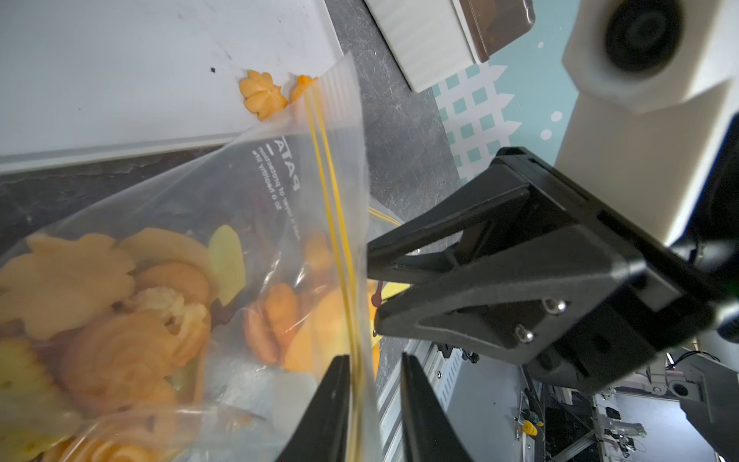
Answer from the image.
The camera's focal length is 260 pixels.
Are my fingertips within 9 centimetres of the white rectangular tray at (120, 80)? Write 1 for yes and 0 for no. 0
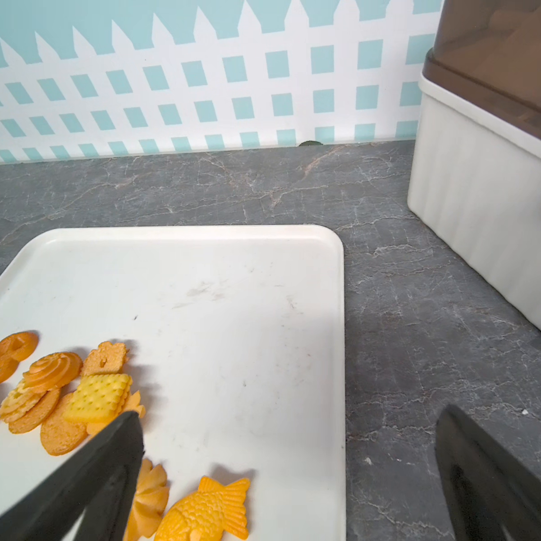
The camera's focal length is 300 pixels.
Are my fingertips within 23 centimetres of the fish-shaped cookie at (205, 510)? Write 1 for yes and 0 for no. 1
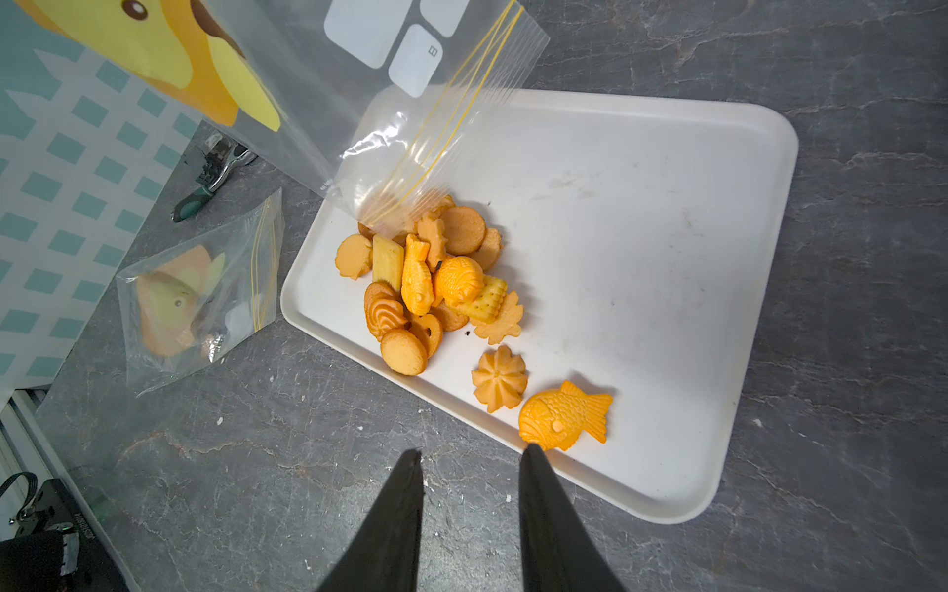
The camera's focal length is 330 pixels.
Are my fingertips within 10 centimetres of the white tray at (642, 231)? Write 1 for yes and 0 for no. 0
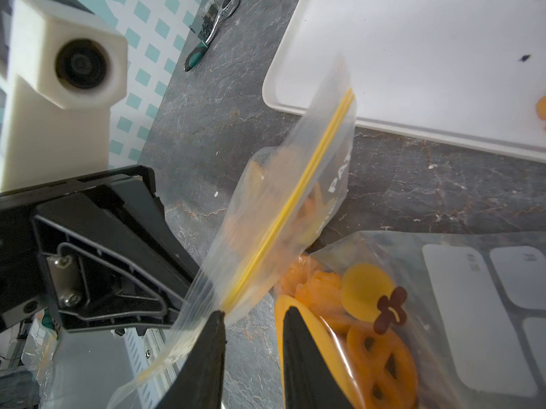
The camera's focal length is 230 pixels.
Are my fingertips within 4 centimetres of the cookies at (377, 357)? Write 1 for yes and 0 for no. 0
